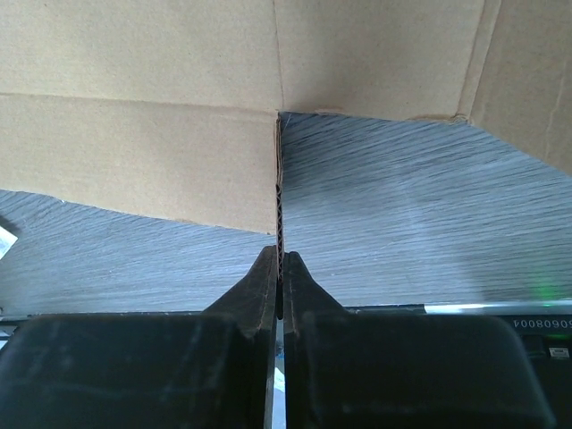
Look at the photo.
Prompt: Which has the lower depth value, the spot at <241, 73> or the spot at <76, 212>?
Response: The spot at <241, 73>.

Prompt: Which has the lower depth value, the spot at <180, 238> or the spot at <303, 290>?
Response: The spot at <303, 290>.

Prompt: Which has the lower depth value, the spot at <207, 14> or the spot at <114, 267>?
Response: The spot at <207, 14>.

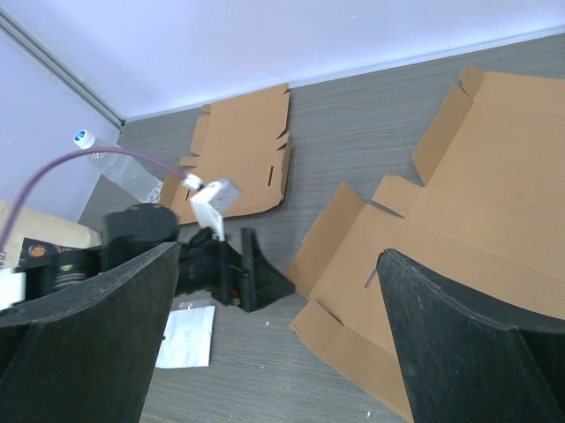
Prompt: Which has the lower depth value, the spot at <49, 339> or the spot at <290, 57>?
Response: The spot at <49, 339>.

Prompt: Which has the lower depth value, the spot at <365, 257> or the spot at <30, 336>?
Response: The spot at <30, 336>.

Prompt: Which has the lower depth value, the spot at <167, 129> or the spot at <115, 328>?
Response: The spot at <115, 328>.

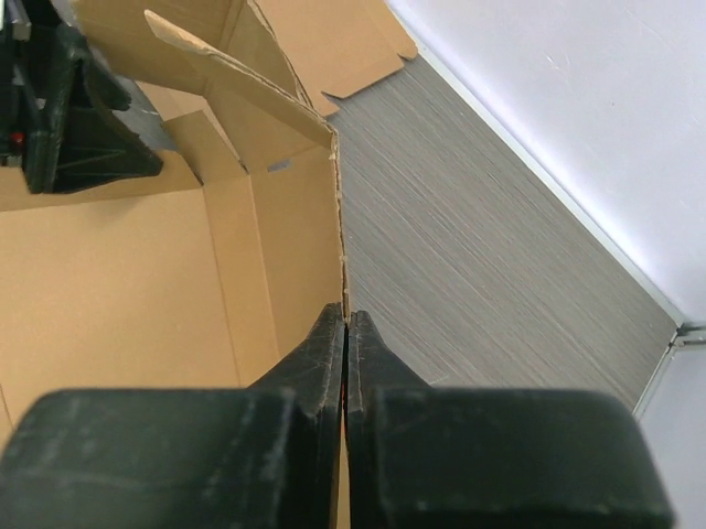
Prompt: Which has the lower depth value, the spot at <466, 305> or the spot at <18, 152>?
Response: The spot at <18, 152>.

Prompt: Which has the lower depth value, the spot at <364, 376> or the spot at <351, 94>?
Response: The spot at <364, 376>.

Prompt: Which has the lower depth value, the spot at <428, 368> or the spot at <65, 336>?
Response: The spot at <65, 336>.

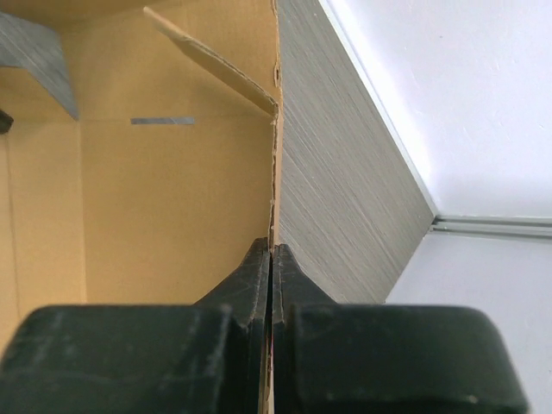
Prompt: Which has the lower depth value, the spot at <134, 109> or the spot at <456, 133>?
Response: The spot at <134, 109>.

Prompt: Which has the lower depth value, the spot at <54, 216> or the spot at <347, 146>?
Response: The spot at <54, 216>.

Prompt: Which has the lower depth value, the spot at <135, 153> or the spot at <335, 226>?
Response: The spot at <135, 153>.

